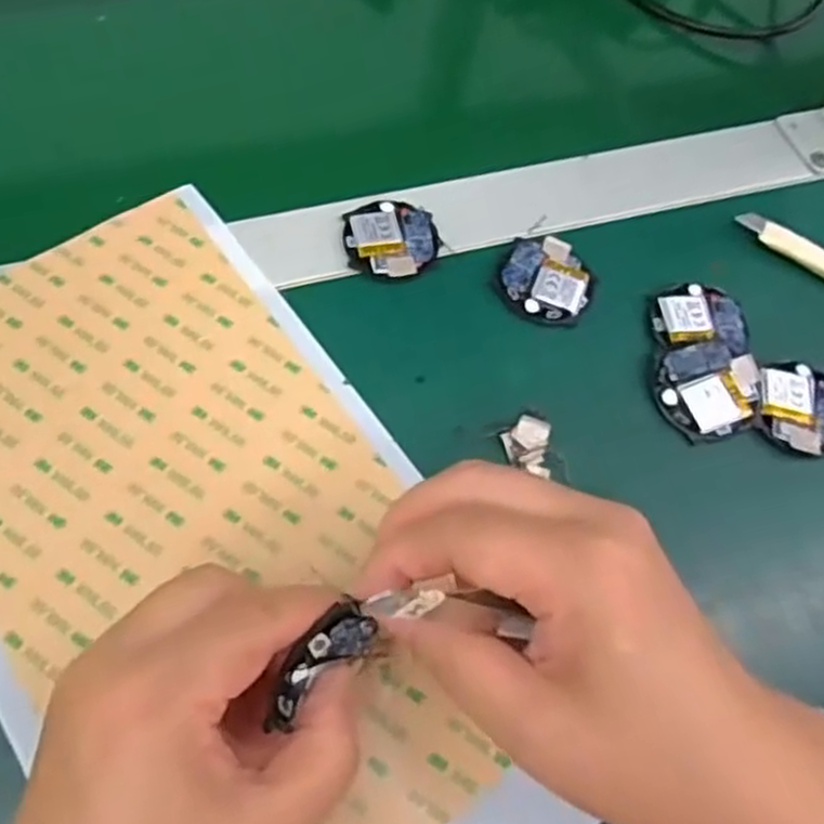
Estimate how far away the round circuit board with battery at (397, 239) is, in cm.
37.4
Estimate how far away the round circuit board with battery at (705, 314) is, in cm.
36.1
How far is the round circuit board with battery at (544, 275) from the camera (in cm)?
37.0
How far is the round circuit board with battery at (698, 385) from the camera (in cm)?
34.5
